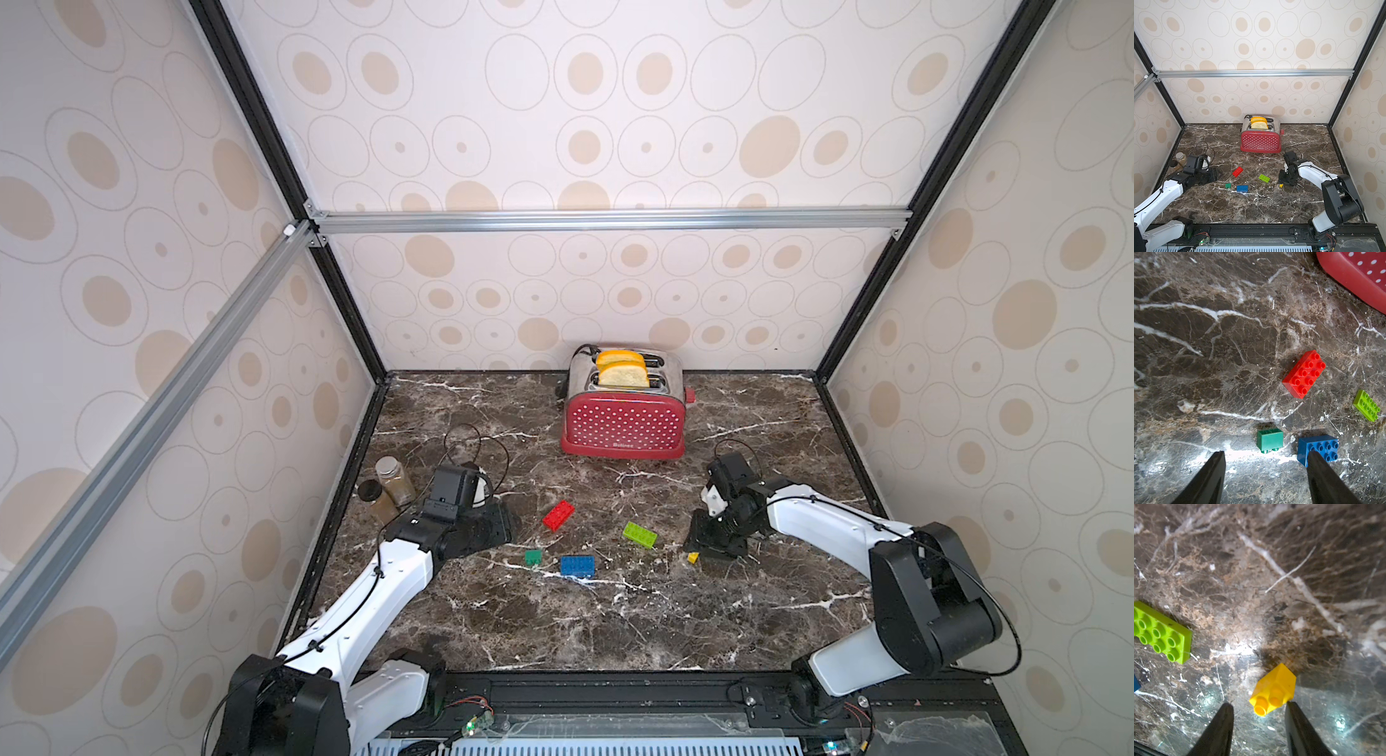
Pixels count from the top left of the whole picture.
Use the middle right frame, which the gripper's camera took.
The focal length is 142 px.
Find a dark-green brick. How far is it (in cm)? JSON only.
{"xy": [1269, 439], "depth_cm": 17.9}
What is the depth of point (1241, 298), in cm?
17.8
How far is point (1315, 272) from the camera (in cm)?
23.0
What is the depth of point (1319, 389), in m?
0.235
